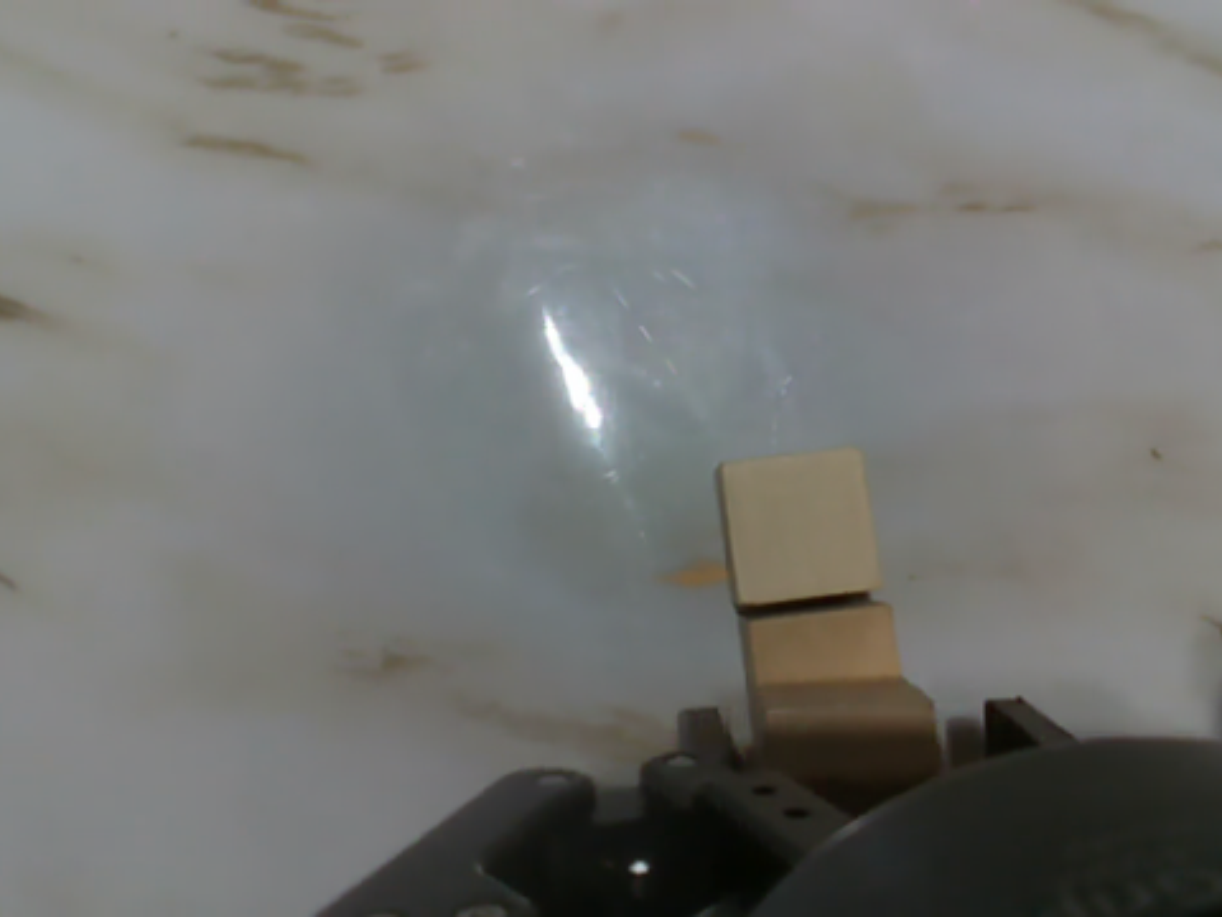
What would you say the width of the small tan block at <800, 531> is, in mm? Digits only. 30
